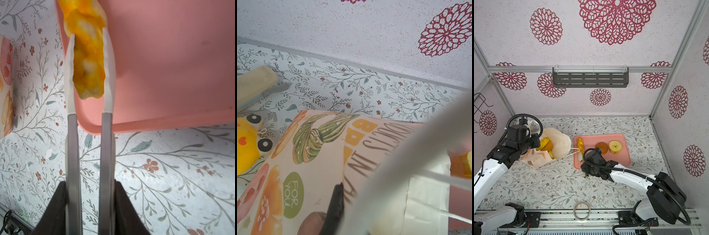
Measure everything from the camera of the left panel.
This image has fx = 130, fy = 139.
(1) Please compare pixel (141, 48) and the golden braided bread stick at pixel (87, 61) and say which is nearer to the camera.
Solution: the golden braided bread stick at pixel (87, 61)
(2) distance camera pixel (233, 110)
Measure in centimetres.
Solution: approximately 12.7 cm
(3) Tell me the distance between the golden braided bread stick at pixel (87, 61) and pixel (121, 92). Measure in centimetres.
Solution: approximately 5.7 cm
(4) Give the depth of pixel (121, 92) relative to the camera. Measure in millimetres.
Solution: approximately 162 mm
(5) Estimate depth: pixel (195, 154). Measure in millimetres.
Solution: approximately 144 mm
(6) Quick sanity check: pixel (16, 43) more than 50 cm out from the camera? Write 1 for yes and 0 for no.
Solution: 0
